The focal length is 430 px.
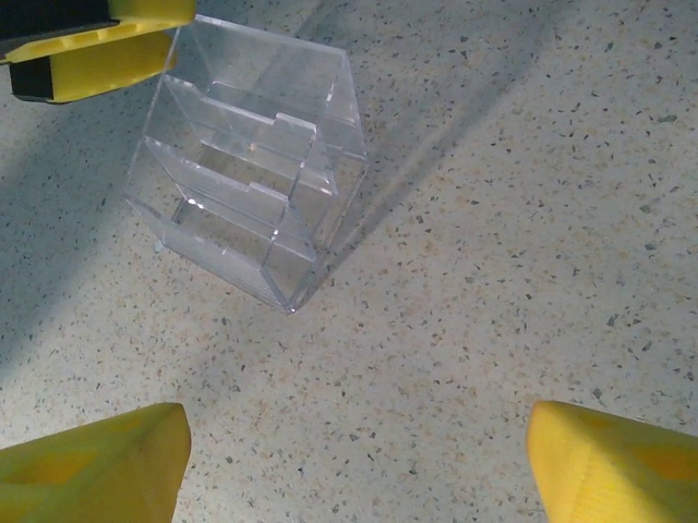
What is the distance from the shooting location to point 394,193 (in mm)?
228

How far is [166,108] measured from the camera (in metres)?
0.293

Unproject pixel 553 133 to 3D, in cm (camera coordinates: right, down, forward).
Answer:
(9.9, -6.5, 20.8)

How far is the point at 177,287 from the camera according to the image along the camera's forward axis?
10.25 inches

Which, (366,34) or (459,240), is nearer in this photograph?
(459,240)

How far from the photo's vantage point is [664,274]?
0.592ft

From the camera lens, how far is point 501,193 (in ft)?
0.688

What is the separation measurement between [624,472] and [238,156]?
25.0 cm

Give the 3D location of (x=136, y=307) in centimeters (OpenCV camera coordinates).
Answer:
(-13.4, 2.6, 26.7)

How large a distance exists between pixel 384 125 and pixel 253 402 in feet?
0.550

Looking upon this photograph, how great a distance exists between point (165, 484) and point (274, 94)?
22.9cm

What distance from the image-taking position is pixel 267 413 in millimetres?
224

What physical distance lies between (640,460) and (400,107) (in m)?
0.208

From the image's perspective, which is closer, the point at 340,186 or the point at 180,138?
the point at 340,186

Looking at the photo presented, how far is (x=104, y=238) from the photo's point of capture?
0.948ft

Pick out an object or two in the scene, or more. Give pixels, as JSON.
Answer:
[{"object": "box", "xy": [249, 185]}]

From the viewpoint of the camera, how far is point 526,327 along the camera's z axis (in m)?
0.193
